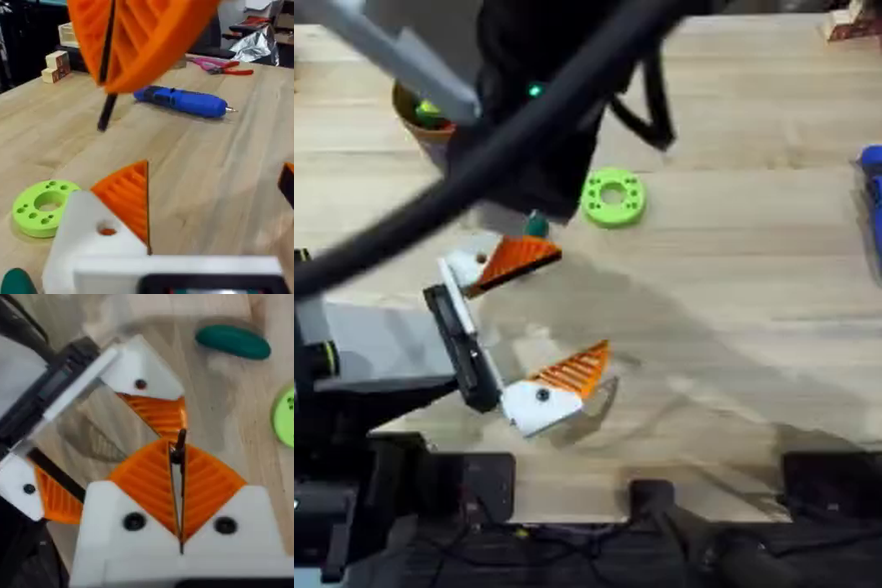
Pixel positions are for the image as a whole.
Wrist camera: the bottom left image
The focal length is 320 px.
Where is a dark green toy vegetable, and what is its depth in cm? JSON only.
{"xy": [234, 340], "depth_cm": 36.7}
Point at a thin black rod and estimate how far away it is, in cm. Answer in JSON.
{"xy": [179, 452], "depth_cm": 18.2}
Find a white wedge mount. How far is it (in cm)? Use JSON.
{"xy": [141, 375], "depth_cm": 23.0}
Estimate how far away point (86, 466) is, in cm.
45.0
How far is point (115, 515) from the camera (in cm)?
14.0
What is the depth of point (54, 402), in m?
0.221
